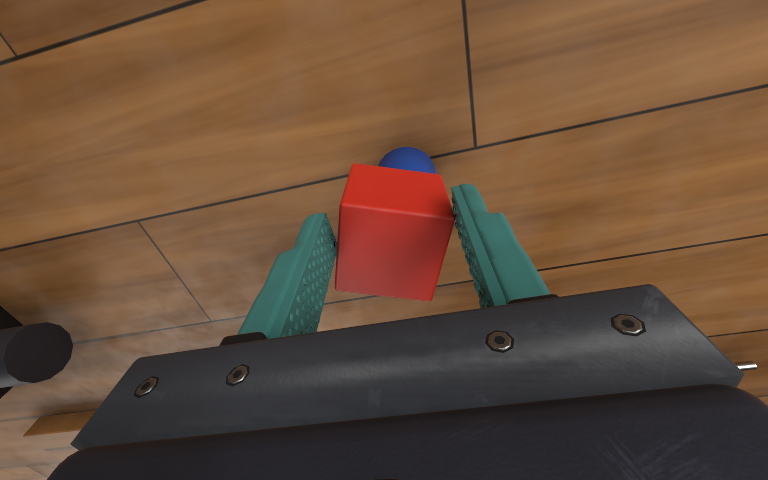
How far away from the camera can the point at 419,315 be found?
0.34 meters

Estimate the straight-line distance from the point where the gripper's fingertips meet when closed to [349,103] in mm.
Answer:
121

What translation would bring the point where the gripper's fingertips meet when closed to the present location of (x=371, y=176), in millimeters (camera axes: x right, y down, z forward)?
(-10, -22, 12)

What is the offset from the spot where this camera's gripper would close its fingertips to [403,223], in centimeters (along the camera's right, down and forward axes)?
(0.5, 0.3, -1.2)

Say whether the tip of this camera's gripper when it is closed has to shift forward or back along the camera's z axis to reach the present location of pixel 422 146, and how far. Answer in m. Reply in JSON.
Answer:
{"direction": "forward", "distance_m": 0.095}

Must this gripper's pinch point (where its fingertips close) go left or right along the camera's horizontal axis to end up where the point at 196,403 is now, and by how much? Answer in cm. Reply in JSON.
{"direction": "left", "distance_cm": 3.8}

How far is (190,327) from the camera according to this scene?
364 mm

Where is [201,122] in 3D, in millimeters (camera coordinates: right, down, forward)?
(-135, -87, 242)

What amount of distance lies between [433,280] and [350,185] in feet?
0.20

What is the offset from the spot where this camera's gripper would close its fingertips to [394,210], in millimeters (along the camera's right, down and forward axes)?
(1, -2, -14)

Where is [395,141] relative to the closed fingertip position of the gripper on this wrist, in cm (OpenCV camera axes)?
(0.5, -6.4, 9.4)

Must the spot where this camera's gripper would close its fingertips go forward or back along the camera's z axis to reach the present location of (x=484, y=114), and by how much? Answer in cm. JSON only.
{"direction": "forward", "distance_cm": 8.2}

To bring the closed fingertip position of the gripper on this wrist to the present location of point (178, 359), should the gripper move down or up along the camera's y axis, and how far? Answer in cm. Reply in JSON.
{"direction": "down", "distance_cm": 3.7}

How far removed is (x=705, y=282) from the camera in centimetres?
31.1

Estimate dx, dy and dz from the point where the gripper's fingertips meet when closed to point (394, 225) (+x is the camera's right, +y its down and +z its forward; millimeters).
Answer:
(1, 4, -11)

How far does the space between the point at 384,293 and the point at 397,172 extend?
2.50 inches

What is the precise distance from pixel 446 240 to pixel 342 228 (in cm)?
4.6

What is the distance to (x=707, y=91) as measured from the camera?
22.2 centimetres

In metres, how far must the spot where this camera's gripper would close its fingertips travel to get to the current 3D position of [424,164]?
0.09

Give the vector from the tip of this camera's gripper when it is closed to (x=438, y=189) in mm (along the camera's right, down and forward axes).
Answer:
(23, -15, 9)
